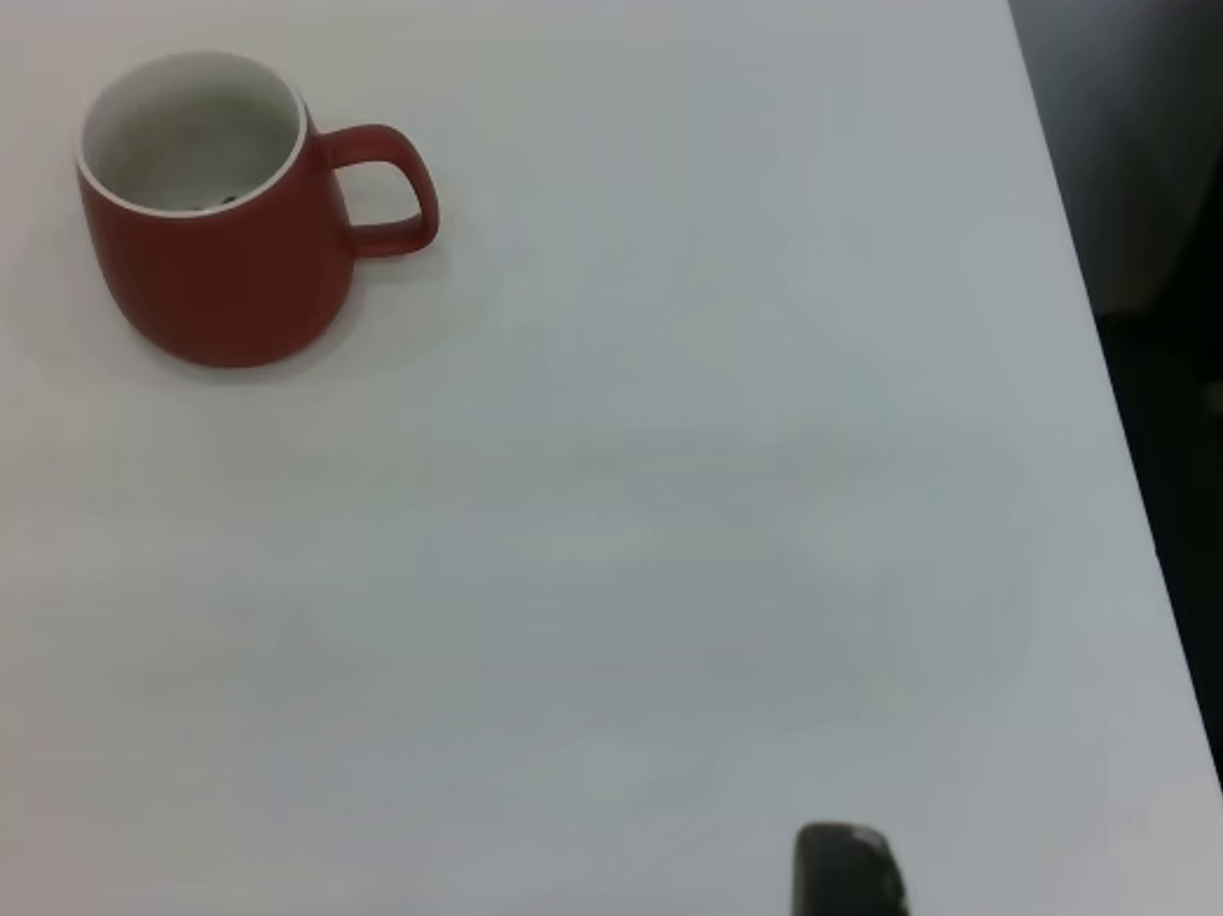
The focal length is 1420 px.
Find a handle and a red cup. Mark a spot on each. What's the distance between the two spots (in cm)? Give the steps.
Handle: pixel (373, 141), depth ≈ 54.2 cm
Red cup: pixel (228, 242), depth ≈ 50.1 cm
Gap across the image ≈ 6.4 cm
Depth gap = 54.2 - 50.1 = 4.1 cm
Distance = sqrt(gap across the image^2 + depth gap^2) = sqrt(6.4^2 + 4.1^2) = 7.6 cm
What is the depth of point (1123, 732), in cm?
50.0
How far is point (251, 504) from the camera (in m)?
0.533
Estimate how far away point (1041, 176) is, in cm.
62.2
